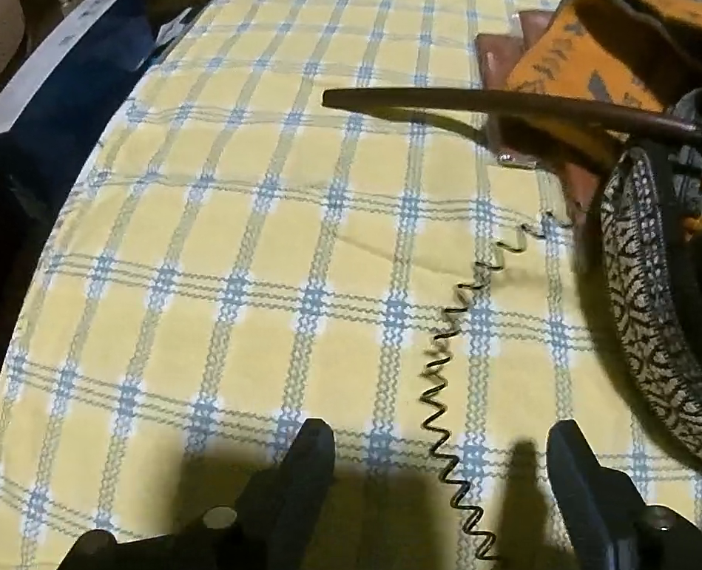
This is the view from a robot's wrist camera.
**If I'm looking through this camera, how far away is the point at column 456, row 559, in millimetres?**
It's 113 millimetres away.

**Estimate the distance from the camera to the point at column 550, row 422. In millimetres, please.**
131 millimetres.

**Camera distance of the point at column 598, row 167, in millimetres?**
The depth is 170 millimetres.

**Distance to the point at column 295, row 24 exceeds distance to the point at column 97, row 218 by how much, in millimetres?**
Depth difference is 74 millimetres.

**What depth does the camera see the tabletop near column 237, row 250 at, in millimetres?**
The depth is 167 millimetres.

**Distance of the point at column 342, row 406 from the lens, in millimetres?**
139 millimetres or so.

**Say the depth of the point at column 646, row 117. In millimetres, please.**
144 millimetres or so.

